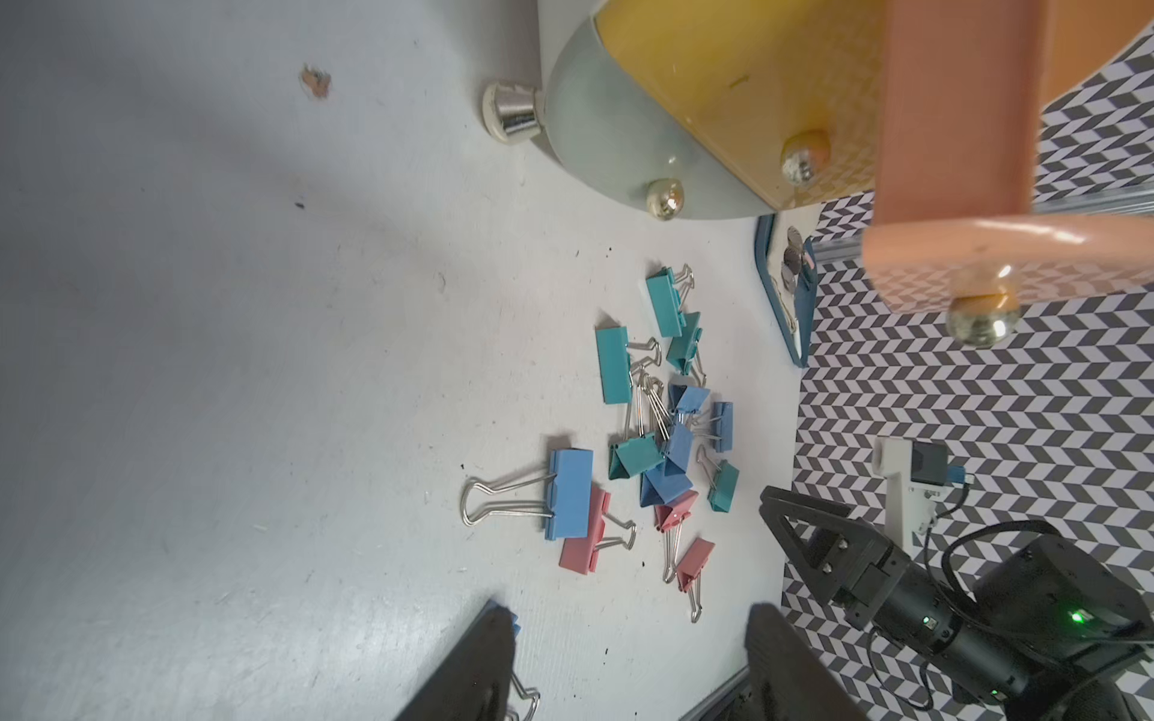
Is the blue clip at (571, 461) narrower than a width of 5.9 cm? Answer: Yep.
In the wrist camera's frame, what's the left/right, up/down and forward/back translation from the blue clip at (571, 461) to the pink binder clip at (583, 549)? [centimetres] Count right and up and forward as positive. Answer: [+0.7, -5.5, +1.2]
